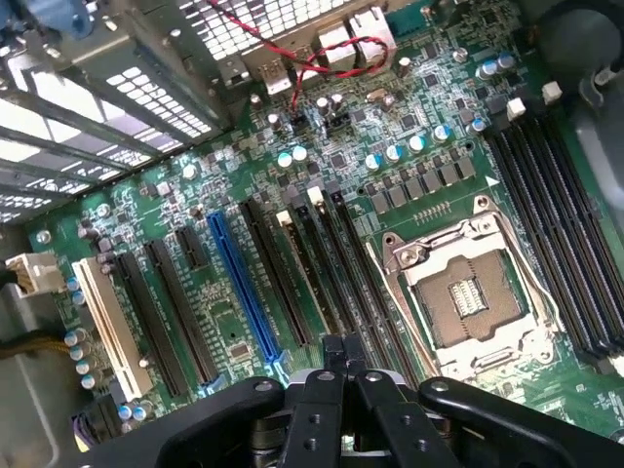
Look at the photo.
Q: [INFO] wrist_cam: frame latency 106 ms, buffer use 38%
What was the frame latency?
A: 106 ms
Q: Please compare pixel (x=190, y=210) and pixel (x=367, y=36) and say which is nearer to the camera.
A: pixel (x=367, y=36)
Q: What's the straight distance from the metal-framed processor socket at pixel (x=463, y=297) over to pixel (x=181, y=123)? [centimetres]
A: 17.7
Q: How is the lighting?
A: Bright enough to see clearly
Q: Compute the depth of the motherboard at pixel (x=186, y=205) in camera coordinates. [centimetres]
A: 22.8
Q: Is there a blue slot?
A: Yes, there is a long blue slot on the board.
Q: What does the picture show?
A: A black gripper is held over a green circuit board with slots and a processor socket inside a metal computer case.
